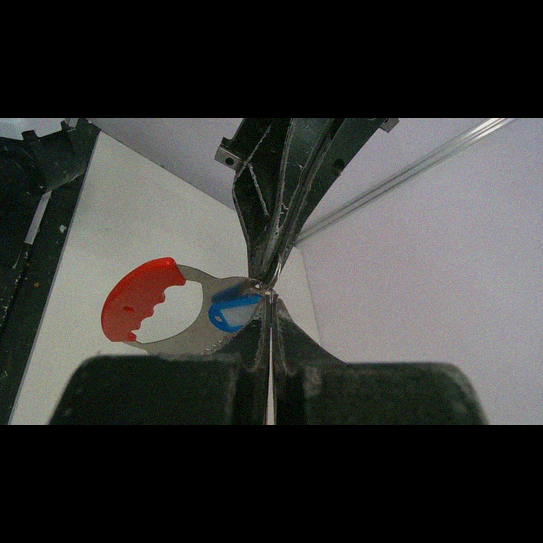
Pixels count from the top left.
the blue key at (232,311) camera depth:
16 centimeters
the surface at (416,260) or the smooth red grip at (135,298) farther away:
the surface at (416,260)
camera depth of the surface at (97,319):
41 centimeters
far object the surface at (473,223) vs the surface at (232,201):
the surface at (232,201)
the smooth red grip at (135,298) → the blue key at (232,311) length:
6 centimeters
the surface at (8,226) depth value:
36 centimeters
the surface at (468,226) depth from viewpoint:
69 centimeters
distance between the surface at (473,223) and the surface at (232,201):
66 centimeters
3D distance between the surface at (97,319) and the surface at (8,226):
17 centimeters
